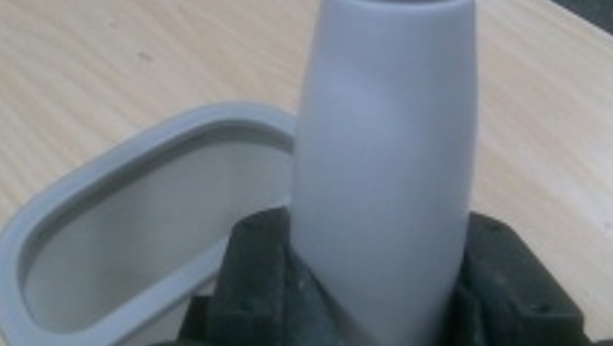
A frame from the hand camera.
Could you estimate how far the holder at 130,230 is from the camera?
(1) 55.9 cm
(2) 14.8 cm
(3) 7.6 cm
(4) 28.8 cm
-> 2
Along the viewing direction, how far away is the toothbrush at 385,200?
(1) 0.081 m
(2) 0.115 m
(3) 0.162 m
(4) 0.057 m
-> 1
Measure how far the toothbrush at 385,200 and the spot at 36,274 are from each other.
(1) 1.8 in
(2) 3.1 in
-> 2
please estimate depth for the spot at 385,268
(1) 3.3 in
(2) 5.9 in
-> 1
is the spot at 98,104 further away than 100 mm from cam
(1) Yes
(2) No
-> 1
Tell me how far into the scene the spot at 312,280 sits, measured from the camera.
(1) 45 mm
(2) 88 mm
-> 2
